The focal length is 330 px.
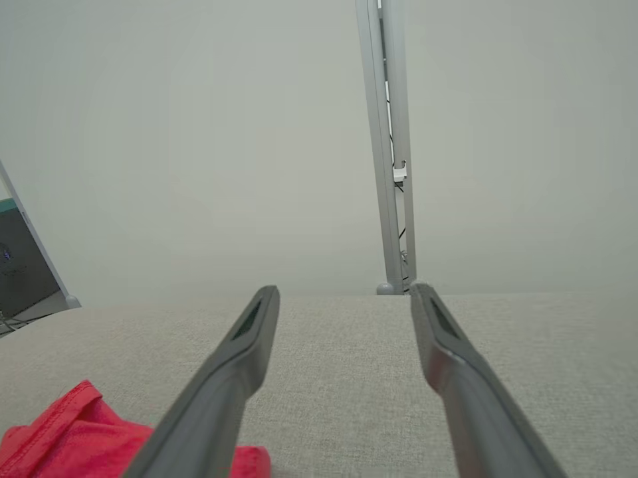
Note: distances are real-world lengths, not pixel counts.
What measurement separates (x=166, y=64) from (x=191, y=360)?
63.5 centimetres

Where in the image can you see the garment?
(68, 432)

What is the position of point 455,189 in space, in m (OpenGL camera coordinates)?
(0.269, 0.098, -0.639)

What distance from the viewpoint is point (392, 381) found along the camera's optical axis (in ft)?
0.898

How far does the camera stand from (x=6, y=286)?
1.447 metres

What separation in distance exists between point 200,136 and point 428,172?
49.6 cm

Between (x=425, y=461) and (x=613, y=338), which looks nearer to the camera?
(x=425, y=461)

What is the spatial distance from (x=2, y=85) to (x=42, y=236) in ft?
1.313

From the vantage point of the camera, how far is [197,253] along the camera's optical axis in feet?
2.817

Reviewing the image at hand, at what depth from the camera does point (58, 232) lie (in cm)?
96.8

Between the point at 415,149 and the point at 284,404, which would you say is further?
the point at 415,149

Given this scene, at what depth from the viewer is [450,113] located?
0.602 meters

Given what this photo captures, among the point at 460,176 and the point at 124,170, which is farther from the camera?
the point at 124,170

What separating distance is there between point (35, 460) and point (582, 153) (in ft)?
2.608

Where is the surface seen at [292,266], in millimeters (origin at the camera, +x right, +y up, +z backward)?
(-64, -66, -792)

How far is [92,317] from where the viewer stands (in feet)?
1.914

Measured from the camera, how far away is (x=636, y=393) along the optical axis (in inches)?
8.64

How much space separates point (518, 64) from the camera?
0.545m
